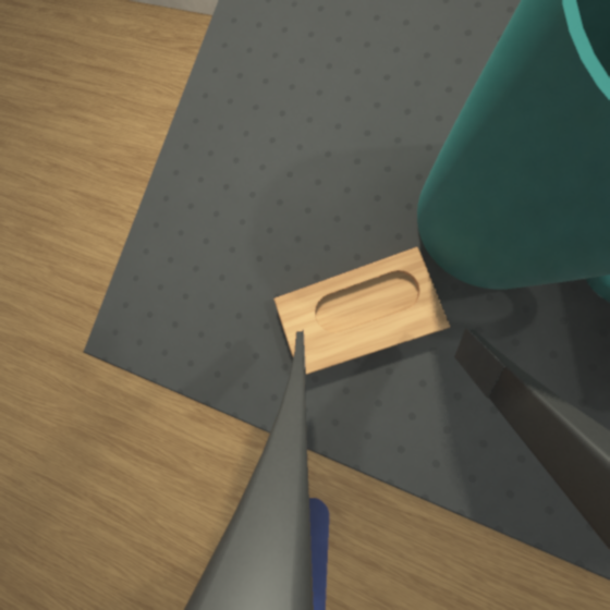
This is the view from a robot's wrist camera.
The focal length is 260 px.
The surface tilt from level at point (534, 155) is 89 degrees.
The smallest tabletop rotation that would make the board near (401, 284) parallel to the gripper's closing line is 18 degrees.
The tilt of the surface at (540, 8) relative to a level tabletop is 90 degrees.
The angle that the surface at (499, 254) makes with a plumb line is 2 degrees.
